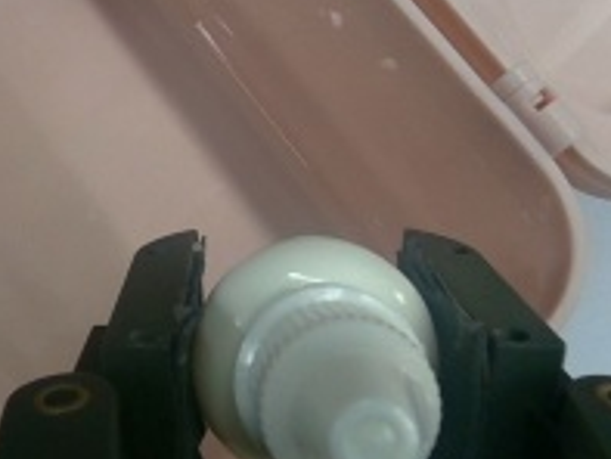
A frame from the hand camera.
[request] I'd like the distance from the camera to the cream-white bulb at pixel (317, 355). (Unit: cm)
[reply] 7.3
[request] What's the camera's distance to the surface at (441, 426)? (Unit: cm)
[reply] 8.5
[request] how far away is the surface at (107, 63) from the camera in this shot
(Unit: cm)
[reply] 26.2
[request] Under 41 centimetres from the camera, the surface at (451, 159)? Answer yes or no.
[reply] Yes.
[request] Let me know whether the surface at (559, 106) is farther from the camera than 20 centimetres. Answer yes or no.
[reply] No.
